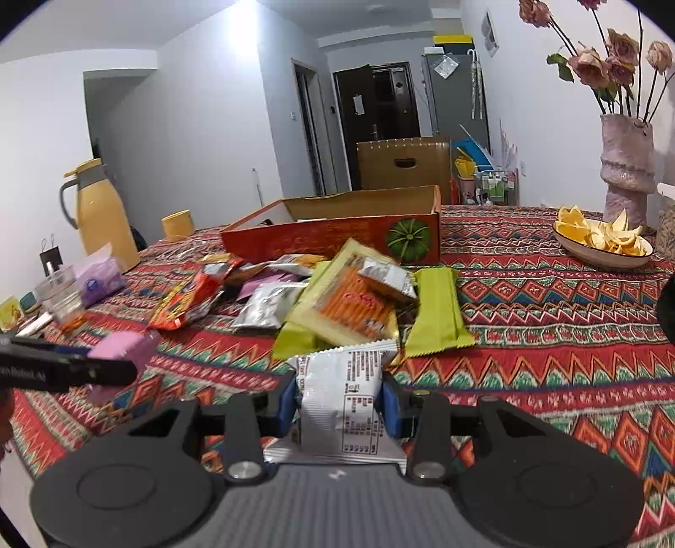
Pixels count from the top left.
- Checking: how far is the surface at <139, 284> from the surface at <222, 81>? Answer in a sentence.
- Between the surface at <139, 284> and the surface at <222, 81>, the distance is 291 cm.
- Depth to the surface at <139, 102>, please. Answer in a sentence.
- The estimated depth of the surface at <139, 102> from the camera is 263 cm.
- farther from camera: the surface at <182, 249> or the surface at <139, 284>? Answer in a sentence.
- Ranking the surface at <182, 249> and the surface at <139, 284> by depth, the farther comes out as the surface at <182, 249>.
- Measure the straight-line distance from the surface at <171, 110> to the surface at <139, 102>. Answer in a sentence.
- The estimated distance from the surface at <139, 102> to the surface at <171, 110> is 65 cm.
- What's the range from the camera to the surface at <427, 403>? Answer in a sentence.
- Along the camera's viewing axis, the surface at <427, 403> is 9 cm out.
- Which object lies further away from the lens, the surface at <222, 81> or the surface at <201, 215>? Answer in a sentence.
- In this photo, of the surface at <222, 81> and the surface at <201, 215>, the more distant one is the surface at <201, 215>.
